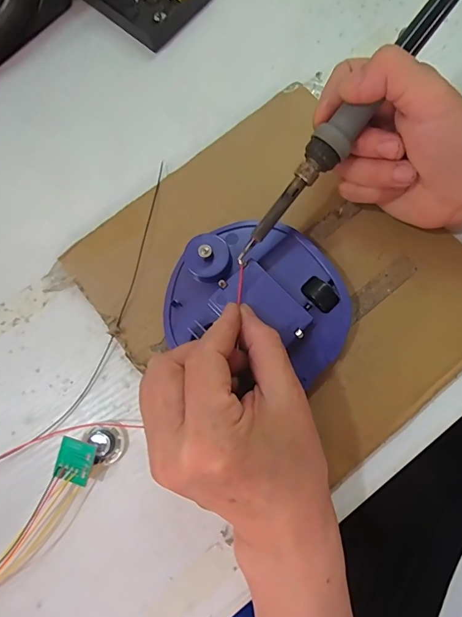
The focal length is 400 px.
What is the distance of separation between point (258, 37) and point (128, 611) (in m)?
0.398

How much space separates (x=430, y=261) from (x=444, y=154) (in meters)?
0.078

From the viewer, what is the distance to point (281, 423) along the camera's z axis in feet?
0.605

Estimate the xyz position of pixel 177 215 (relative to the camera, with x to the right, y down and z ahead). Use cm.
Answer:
(-3.4, -6.4, 27.9)

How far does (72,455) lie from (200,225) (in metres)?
0.163

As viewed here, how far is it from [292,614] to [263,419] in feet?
0.323

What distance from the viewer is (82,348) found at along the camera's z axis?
0.276 metres

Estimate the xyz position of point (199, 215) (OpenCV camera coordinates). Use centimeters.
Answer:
(-1.9, -6.4, 27.7)

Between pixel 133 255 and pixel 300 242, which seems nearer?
pixel 300 242

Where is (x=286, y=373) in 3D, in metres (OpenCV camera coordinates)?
(0.030, 0.032, 0.201)

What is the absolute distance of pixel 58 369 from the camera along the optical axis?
0.276m

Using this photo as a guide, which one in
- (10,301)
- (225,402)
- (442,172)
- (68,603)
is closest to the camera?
(225,402)

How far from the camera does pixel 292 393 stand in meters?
0.196

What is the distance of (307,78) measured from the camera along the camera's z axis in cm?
29.4

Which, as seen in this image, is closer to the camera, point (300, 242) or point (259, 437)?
point (259, 437)

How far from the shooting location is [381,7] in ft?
0.986

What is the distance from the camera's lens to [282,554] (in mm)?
191

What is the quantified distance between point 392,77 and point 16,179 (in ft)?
0.890

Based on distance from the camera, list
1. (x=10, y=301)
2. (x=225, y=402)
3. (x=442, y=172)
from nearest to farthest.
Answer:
(x=225, y=402)
(x=442, y=172)
(x=10, y=301)

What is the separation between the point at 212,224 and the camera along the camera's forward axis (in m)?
0.274

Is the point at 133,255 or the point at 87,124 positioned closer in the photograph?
the point at 133,255

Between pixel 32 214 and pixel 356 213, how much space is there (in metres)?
0.232

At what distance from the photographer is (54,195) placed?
307mm
